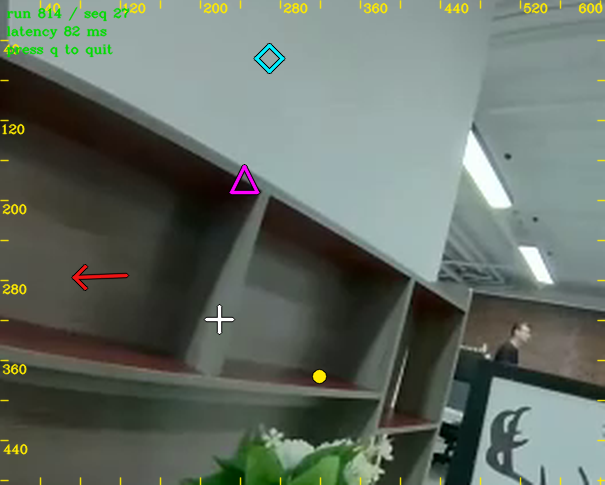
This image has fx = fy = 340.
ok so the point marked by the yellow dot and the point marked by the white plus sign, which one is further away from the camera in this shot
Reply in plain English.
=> Ranking the point marked by the yellow dot and the point marked by the white plus sign by depth, the farther comes out as the point marked by the yellow dot.
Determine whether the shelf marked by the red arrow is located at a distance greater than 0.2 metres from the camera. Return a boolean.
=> true
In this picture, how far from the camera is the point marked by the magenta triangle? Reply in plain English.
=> Judging by eye, the point marked by the magenta triangle is 0.379 metres from the camera.
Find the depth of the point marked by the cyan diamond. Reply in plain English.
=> Looking through the camera, the point marked by the cyan diamond is about 0.551 metres away.
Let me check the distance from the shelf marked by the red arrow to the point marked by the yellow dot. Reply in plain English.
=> The distance separating the shelf marked by the red arrow and the point marked by the yellow dot is roughly 0.398 metres.
